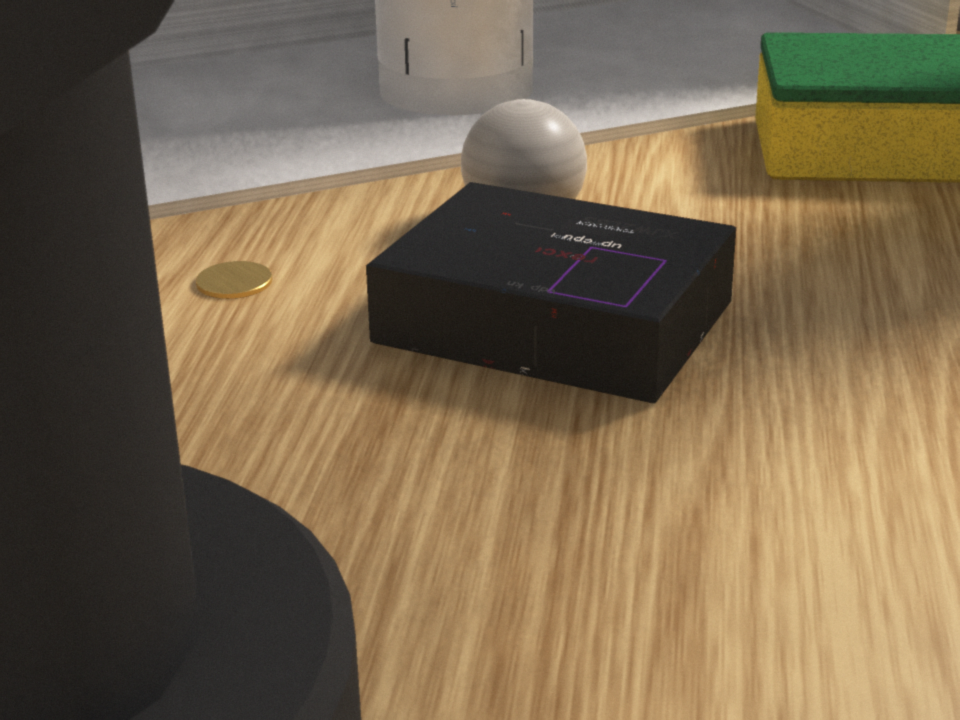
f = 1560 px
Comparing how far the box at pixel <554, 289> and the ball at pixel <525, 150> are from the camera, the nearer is the box.
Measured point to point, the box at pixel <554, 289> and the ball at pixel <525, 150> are 0.090 m apart.
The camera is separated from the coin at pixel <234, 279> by 0.497 m.
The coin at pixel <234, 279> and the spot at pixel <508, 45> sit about 0.177 m from each other.
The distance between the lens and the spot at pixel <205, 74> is 0.669 m.
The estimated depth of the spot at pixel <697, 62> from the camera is 0.674 m.
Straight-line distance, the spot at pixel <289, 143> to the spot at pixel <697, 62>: 0.190 m.
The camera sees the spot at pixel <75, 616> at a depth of 0.250 m.
